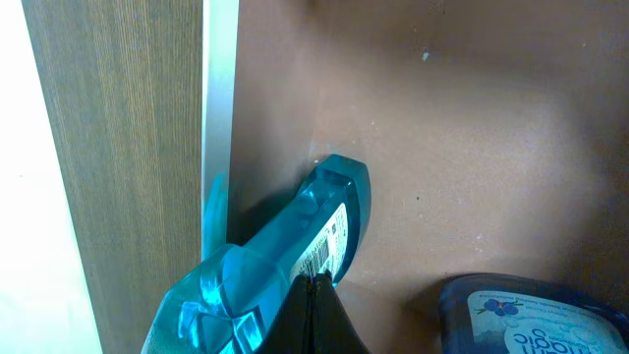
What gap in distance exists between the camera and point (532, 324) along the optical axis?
0.135m

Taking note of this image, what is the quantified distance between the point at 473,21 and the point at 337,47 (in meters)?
0.064

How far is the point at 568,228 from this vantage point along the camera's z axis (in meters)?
0.151

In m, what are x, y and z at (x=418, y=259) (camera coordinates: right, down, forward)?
(0.062, 0.049, 0.191)

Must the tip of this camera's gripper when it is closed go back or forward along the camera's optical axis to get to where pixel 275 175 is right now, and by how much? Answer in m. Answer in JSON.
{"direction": "forward", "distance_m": 0.069}

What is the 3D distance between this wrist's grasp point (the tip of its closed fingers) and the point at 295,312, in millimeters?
26

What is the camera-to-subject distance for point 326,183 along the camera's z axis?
6.15 inches

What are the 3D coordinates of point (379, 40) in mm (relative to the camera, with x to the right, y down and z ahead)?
(32, -68, 158)

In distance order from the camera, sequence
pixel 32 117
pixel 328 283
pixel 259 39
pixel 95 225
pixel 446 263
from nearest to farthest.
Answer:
1. pixel 328 283
2. pixel 259 39
3. pixel 446 263
4. pixel 32 117
5. pixel 95 225

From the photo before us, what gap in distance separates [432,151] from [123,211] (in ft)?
0.957

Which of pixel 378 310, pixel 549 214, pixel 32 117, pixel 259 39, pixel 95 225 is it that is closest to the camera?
pixel 259 39

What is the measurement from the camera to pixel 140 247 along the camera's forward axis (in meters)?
0.320

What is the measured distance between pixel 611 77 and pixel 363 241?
14.2 centimetres

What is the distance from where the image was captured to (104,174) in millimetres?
302

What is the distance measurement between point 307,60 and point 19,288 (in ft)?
1.306

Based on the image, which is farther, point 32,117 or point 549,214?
point 32,117

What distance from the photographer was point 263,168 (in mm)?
149

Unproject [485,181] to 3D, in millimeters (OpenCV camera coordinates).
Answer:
(85, 2, 160)

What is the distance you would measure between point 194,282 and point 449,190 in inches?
5.21

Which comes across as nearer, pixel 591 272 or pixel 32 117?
pixel 591 272

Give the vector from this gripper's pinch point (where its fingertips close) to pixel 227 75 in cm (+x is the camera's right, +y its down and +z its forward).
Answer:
(-2.8, -6.8, 1.0)

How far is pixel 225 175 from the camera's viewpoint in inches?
4.83

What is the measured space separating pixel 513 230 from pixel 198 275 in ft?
0.496

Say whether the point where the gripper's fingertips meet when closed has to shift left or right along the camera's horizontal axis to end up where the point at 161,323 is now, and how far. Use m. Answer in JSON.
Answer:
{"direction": "left", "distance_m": 0.043}

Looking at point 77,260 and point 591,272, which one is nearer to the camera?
point 591,272

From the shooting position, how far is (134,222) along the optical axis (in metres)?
0.309

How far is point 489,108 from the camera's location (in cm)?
14.8
